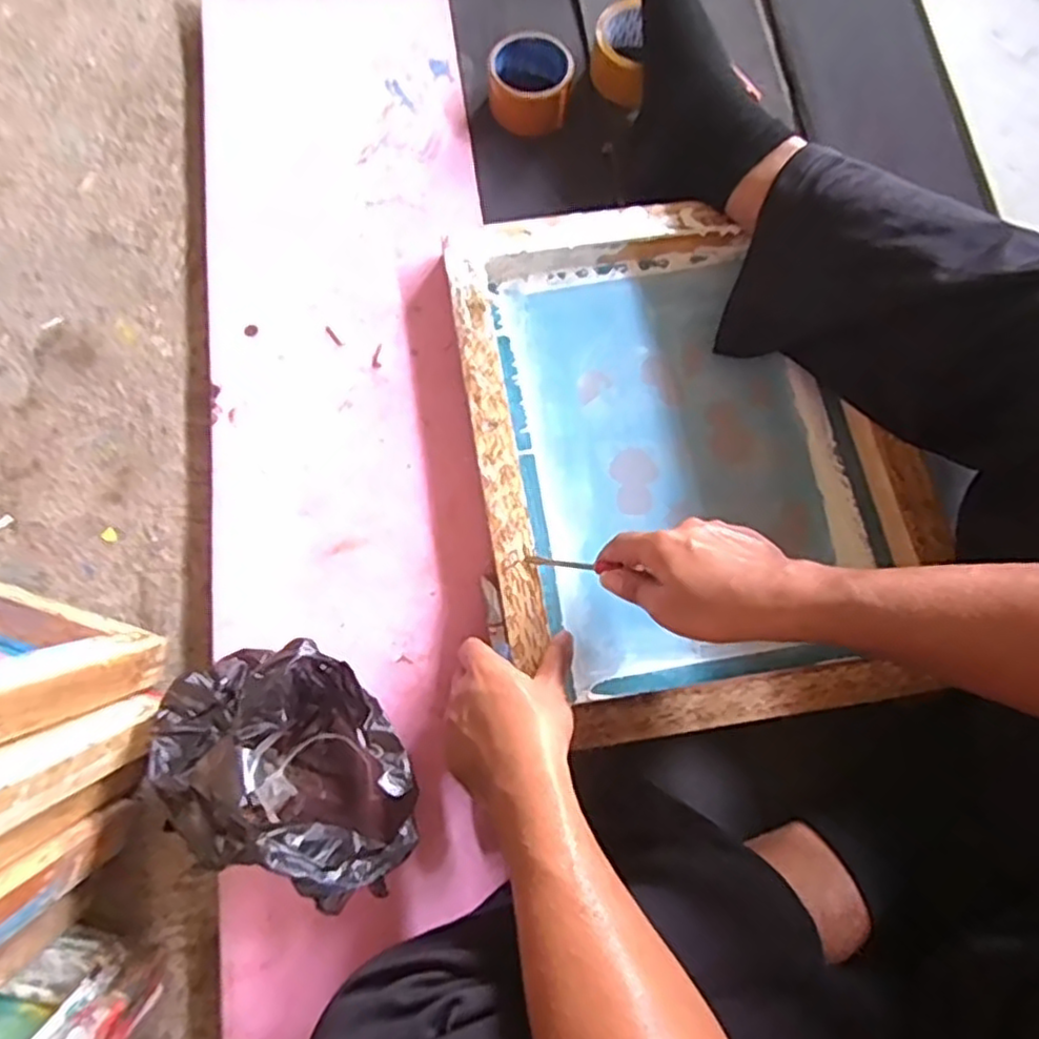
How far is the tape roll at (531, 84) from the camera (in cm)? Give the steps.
Endpoints: (531, 31), (531, 137)
True size ~ 10.9 cm
Size in pixels = 137 - 31 = 106 px
Focal length ~ 720 px
Depth = focal length * true size / size in pixels = 720 * 10.9 / 106 = 74.0 cm
